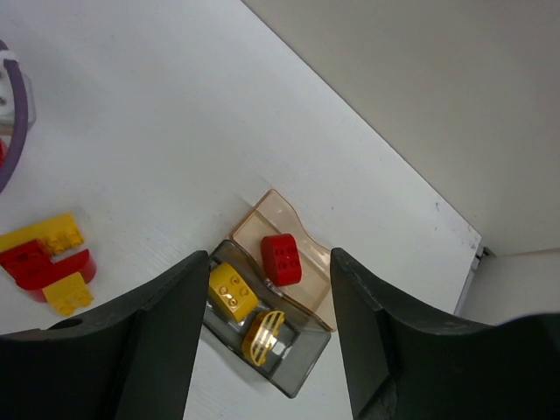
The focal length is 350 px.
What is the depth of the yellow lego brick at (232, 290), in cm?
37.0
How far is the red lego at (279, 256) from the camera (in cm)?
40.5
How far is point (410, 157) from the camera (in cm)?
57.4
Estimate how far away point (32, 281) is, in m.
0.306
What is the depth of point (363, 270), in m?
0.115
